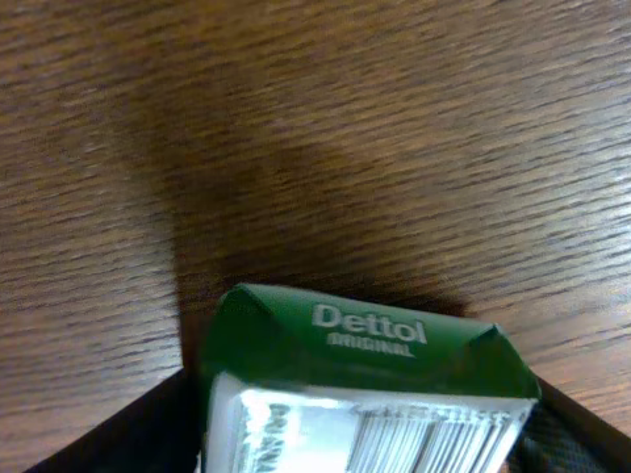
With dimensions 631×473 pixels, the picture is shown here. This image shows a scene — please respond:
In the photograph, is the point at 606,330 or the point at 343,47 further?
the point at 606,330

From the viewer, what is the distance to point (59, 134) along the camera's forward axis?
0.074 m

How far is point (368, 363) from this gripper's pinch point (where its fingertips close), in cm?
3.2

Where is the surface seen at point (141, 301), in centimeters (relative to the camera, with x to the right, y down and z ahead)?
(-3.5, 1.3, 9.0)

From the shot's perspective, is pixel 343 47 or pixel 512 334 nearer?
pixel 343 47

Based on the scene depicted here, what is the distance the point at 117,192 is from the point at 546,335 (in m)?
0.093

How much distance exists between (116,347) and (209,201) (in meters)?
0.042

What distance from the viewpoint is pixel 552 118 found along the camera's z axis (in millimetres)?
70

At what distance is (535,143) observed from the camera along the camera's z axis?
72 mm

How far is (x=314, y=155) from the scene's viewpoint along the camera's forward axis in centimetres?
7.4

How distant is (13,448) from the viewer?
0.111 metres

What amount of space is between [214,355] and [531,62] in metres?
0.069

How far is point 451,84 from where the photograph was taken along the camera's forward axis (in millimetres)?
68

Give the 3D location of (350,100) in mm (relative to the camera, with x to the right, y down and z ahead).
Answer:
(6, -22, 70)

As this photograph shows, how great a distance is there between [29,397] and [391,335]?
8.6cm

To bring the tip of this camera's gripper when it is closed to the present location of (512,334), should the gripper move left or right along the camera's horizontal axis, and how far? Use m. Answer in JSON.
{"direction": "right", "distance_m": 0.036}

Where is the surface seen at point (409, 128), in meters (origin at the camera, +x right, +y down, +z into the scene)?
(0.016, -0.018, 0.071)

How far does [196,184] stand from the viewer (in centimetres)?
7.7

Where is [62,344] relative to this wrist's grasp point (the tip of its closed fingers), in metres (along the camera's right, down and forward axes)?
(-0.062, -0.011, 0.001)

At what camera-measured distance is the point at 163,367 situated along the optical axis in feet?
0.320

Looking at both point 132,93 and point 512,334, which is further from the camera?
point 512,334

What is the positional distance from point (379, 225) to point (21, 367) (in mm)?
84

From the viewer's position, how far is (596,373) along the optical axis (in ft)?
0.317

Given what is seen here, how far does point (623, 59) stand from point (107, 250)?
9.7 cm
